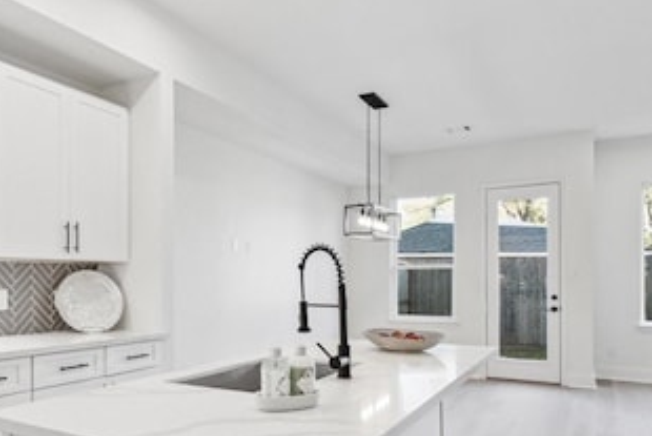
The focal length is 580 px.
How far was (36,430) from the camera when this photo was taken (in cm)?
118

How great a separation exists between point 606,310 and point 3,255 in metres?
6.79

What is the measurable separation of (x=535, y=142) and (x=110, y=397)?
6.63 metres

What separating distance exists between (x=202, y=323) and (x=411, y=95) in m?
2.73

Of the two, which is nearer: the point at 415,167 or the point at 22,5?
the point at 22,5

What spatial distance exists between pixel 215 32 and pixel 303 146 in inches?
71.9

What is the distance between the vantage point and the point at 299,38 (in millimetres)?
4199

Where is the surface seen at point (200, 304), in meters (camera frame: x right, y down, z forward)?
(-1.11, 0.76, 4.88)

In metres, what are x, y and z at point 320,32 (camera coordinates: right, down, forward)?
(-0.08, -1.20, 4.13)

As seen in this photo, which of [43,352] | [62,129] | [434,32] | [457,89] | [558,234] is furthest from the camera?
[558,234]

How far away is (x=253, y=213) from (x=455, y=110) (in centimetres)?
216

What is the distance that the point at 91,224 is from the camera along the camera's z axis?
3269 mm

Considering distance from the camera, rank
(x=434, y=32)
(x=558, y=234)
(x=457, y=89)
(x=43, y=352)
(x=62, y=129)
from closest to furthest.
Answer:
1. (x=43, y=352)
2. (x=62, y=129)
3. (x=434, y=32)
4. (x=457, y=89)
5. (x=558, y=234)

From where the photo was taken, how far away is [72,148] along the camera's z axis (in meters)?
3.20

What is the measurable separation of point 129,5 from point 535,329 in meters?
5.68

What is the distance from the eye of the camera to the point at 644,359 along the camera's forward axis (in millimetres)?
7172

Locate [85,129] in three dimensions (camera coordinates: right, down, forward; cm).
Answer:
(-143, -52, 330)

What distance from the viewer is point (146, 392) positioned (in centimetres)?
159

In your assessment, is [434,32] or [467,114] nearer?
[434,32]

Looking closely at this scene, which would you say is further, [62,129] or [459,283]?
[459,283]

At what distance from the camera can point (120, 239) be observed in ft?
11.4

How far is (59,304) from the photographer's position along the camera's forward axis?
328 centimetres

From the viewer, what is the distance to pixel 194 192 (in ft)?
16.0
